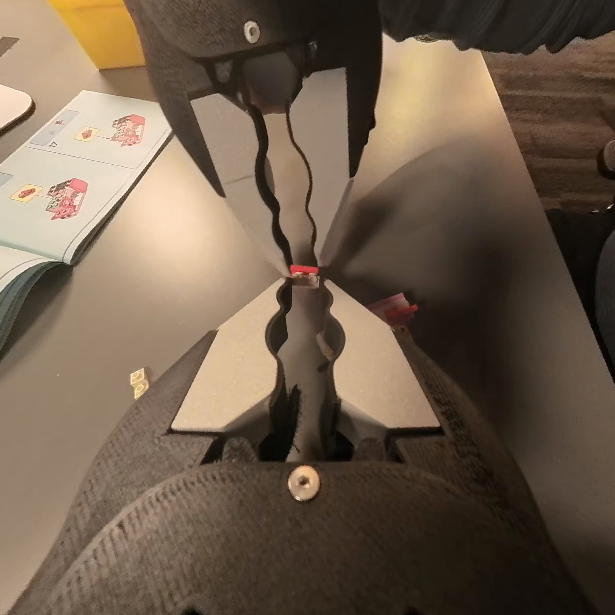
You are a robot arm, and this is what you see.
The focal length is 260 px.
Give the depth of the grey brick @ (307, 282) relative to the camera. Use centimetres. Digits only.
14.8
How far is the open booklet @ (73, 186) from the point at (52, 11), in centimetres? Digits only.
36.6
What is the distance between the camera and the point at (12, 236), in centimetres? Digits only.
19.4
